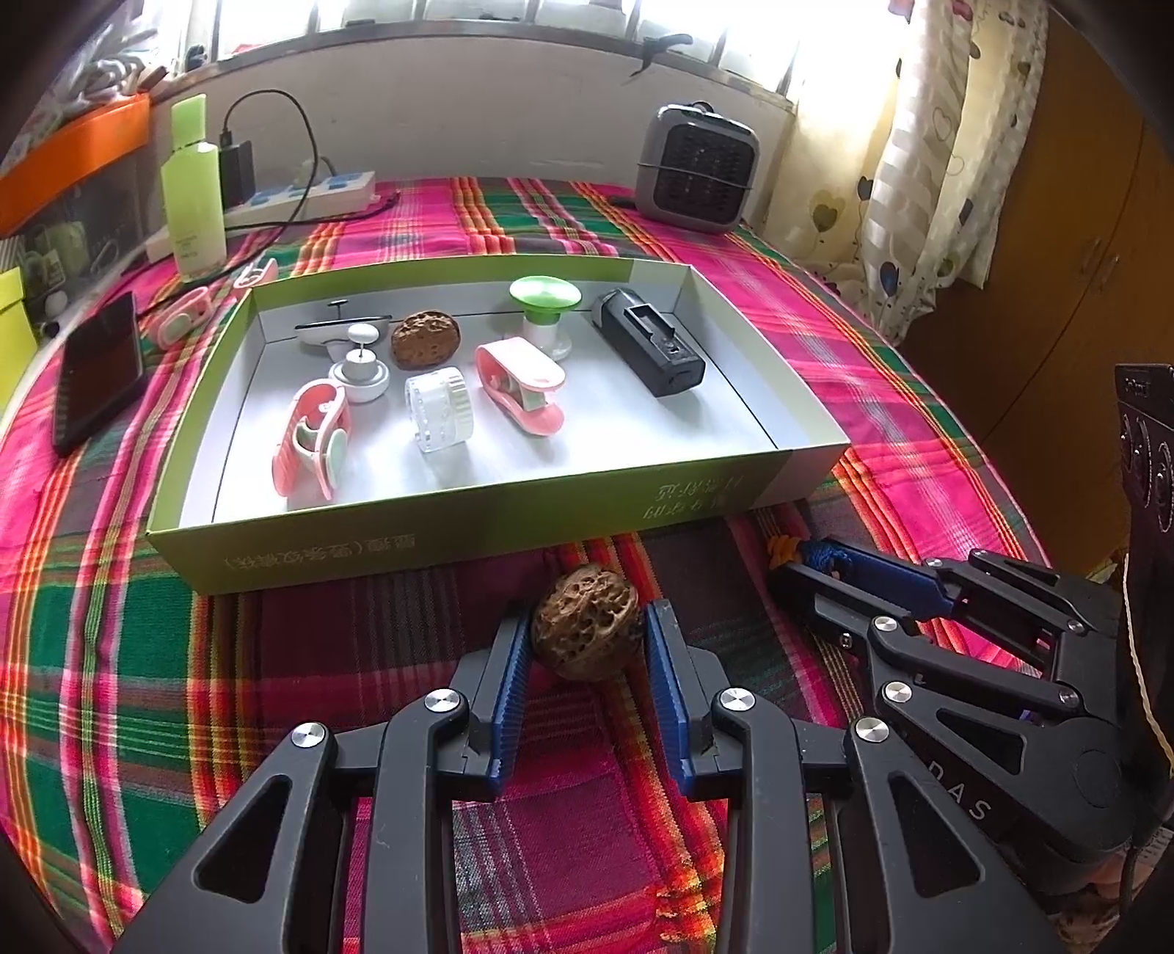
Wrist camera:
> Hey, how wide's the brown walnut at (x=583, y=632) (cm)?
About 2.8 centimeters.
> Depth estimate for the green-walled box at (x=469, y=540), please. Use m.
It's roughly 0.125 meters from the lens.
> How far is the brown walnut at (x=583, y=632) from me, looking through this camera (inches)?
Somewhere near 4.1 inches.
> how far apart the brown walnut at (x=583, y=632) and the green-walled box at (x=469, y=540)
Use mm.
I get 43 millimeters.
